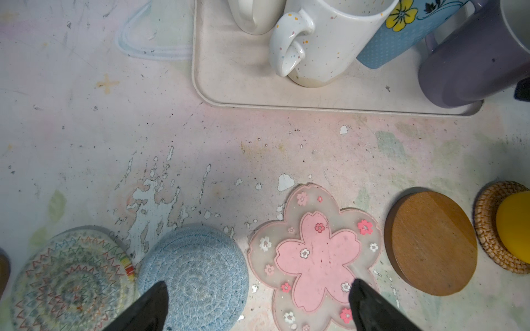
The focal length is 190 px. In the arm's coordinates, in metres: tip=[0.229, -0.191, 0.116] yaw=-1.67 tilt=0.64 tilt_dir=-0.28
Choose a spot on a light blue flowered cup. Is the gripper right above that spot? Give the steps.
Light blue flowered cup: at (416, 16)
Spot straight below the gripper: (243, 247)
Offset right in the picture ≈ 0.155 m
Offset up in the picture ≈ 0.202 m
Picture right, in the arm's axes = (cos(yaw), sin(yaw)) = (cos(-1.67), sin(-1.67)) = (-0.099, -0.995)
Picture up, in the arm's axes = (-sin(yaw), cos(yaw)) = (0.995, -0.099)
Move = offset right · picture right + offset up · picture up = 0.155 · (-0.099, -0.995) + 0.202 · (0.995, -0.099) = (0.186, -0.174) m
New position = tip + move = (0.229, -0.191) + (0.186, -0.174) = (0.415, -0.365) m
Length of the move = √(0.186² + (-0.174)²) = 0.255 m
Lined up (within 0.02 m)? 0.255 ≥ 0.02, so no
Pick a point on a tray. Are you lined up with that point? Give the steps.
Tray: at (234, 77)
Spot straight below the gripper: (243, 247)
Offset right in the picture ≈ -0.012 m
Offset up in the picture ≈ 0.185 m
Picture right, in the arm's axes = (cos(yaw), sin(yaw)) = (cos(-1.67), sin(-1.67)) = (-0.099, -0.995)
Picture up, in the arm's axes = (-sin(yaw), cos(yaw)) = (0.995, -0.099)
Move = offset right · picture right + offset up · picture up = -0.012 · (-0.099, -0.995) + 0.185 · (0.995, -0.099) = (0.185, -0.006) m
New position = tip + move = (0.229, -0.191) + (0.185, -0.006) = (0.414, -0.197) m
Length of the move = √(0.185² + (-0.006)²) = 0.185 m
Lined up (within 0.02 m)? 0.185 ≥ 0.02, so no
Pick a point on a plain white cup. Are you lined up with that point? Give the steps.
Plain white cup: at (323, 31)
Spot straight below the gripper: (243, 247)
Offset right in the picture ≈ 0.059 m
Offset up in the picture ≈ 0.173 m
Picture right, in the arm's axes = (cos(yaw), sin(yaw)) = (cos(-1.67), sin(-1.67)) = (-0.099, -0.995)
Picture up, in the arm's axes = (-sin(yaw), cos(yaw)) = (0.995, -0.099)
Move = offset right · picture right + offset up · picture up = 0.059 · (-0.099, -0.995) + 0.173 · (0.995, -0.099) = (0.166, -0.076) m
New position = tip + move = (0.229, -0.191) + (0.166, -0.076) = (0.395, -0.267) m
Length of the move = √(0.166² + (-0.076)²) = 0.183 m
Lined up (within 0.02 m)? 0.183 ≥ 0.02, so no
